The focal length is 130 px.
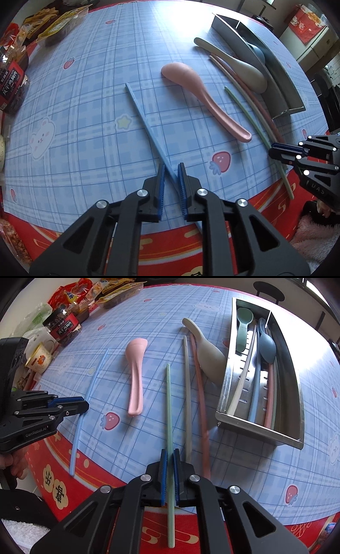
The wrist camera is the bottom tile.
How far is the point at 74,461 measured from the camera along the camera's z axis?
14.7 cm

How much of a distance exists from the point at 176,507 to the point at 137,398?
130mm

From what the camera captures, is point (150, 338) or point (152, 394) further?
point (150, 338)

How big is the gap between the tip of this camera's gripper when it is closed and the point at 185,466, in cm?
3.6

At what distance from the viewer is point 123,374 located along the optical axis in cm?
17.5

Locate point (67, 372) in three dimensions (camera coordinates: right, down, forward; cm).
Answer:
(-23.0, -10.6, 21.7)

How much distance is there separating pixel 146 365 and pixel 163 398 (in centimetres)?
6.2

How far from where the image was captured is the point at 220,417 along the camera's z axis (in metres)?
0.093

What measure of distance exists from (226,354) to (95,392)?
204 mm

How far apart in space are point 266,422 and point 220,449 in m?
0.062

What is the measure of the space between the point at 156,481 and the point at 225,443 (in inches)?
3.24

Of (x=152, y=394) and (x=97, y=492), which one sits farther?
(x=152, y=394)

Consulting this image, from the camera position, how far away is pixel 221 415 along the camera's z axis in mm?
93

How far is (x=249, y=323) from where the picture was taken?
16.0cm

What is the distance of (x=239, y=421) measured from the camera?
89 millimetres

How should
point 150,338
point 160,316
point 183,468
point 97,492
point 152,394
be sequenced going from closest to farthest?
point 97,492 < point 183,468 < point 152,394 < point 150,338 < point 160,316

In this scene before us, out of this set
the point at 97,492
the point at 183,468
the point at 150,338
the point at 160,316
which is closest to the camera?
the point at 97,492

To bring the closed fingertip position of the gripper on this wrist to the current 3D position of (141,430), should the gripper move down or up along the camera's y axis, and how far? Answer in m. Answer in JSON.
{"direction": "up", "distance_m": 0.024}

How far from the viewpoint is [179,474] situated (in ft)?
0.276

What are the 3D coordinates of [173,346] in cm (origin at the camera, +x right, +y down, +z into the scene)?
(0.6, -10.9, 17.6)

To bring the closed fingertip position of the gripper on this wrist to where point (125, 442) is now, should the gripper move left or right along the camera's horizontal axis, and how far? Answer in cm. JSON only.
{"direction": "left", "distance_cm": 5.2}

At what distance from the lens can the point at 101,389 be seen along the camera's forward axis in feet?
0.575

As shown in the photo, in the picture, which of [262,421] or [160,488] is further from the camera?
[262,421]

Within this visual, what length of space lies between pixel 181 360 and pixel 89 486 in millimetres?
213

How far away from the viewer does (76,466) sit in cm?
14.6

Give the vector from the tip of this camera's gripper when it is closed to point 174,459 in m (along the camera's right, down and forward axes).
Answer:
(0.003, -0.003, -0.024)

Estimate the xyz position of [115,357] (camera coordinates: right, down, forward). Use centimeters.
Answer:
(-9.2, -10.6, 19.2)
